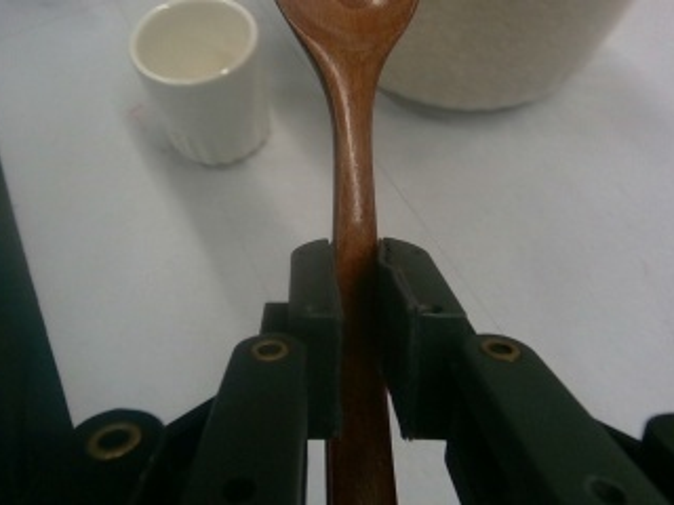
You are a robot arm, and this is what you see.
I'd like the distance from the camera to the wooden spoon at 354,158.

10.1 cm

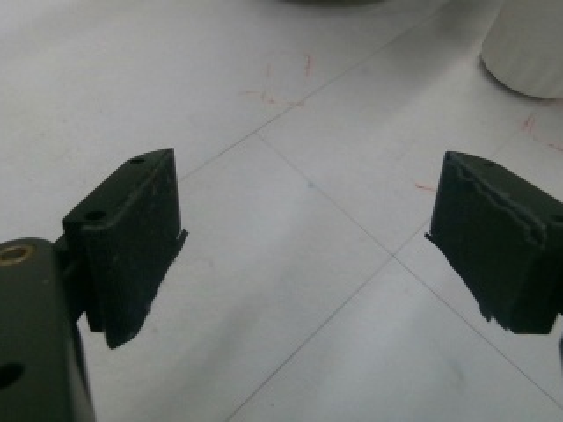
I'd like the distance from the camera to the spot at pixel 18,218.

16.6 cm

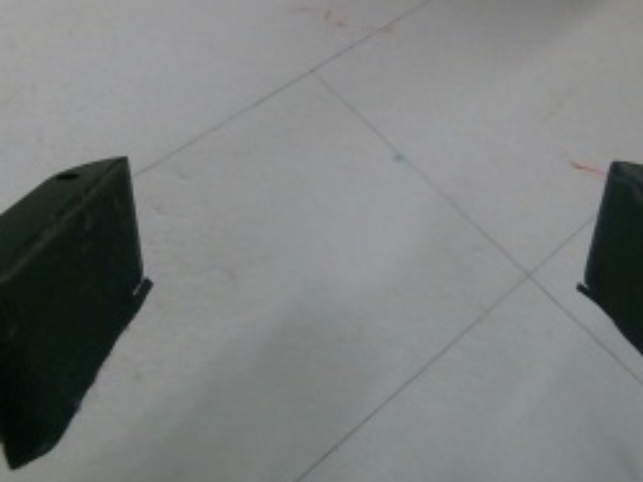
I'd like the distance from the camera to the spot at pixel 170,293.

14.3 cm

